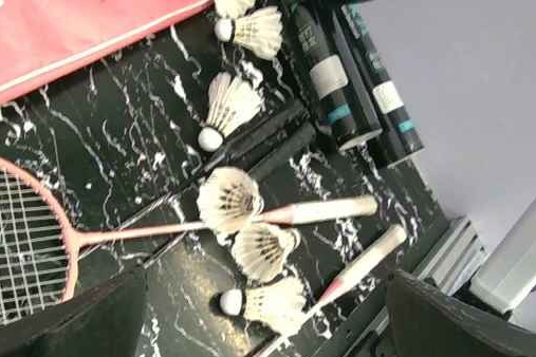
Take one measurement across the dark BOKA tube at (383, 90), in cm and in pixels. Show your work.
Physical span ~ 23.2 cm
Edges: (359, 13), (405, 159)
Span in pixels = sqrt((405 - 359)**2 + (159 - 13)**2) = 153 px
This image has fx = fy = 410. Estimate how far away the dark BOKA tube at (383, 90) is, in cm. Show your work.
Depth = focal length * physical span / span in pixels = 410 * 23.2 / 153 = 62.2 cm
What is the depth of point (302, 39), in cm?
57.5
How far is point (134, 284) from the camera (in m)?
0.135
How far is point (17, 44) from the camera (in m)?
0.358
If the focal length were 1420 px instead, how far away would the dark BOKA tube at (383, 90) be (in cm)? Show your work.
Depth = focal length * physical span / span in pixels = 1420 * 23.2 / 153 = 215.3 cm
